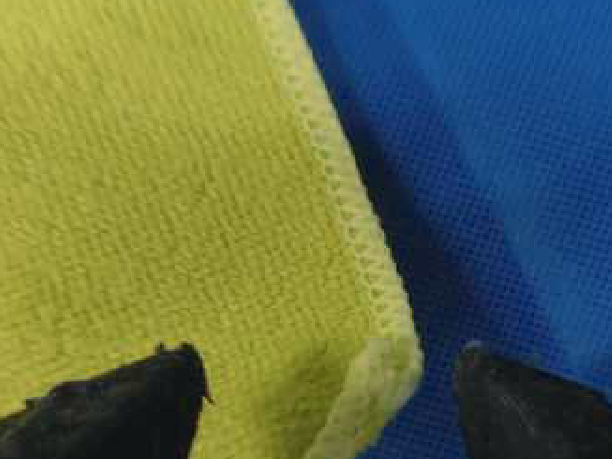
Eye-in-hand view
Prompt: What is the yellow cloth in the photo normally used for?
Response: It is normally used for wiping, cleaning or drying surfaces.

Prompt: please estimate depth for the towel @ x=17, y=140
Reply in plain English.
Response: The towel @ x=17, y=140 sits 20.0 cm from the camera.

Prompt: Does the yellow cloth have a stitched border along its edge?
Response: Yes, the yellow cloth has a stitched border along its edge.

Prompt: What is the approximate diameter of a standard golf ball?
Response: About 43 millimetres

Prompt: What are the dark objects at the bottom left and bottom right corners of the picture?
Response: The gripper's fingers

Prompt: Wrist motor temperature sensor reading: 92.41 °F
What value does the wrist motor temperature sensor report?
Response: 92.41 °F

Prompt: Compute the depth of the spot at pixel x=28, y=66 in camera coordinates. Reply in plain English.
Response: The spot at pixel x=28, y=66 lies at roughly 20.3 cm from the camera.

